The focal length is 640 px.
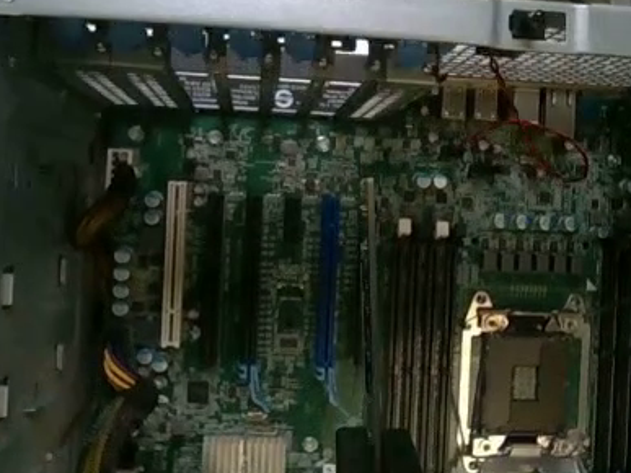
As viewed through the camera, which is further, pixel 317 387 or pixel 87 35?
pixel 317 387

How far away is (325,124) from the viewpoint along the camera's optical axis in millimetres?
351

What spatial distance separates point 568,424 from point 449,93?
0.658ft

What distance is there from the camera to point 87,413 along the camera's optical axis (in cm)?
33.8

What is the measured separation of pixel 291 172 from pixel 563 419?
21.0 cm

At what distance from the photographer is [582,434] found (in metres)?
0.37

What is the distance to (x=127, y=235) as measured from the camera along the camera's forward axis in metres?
0.34

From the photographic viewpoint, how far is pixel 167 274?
0.33 metres

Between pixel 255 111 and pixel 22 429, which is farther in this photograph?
pixel 255 111

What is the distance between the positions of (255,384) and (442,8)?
222mm

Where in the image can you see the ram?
(370, 297)

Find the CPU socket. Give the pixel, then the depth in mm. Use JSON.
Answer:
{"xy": [527, 377], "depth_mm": 368}

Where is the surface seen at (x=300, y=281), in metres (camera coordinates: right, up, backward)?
(-0.008, -0.024, -0.354)

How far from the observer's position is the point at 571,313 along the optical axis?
1.202 ft

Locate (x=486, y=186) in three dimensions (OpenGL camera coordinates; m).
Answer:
(0.097, 0.028, -0.361)

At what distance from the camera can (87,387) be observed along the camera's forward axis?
0.33 m

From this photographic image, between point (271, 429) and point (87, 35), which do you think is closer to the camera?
point (87, 35)

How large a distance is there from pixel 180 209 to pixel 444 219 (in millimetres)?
144

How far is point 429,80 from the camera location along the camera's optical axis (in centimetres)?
24.6
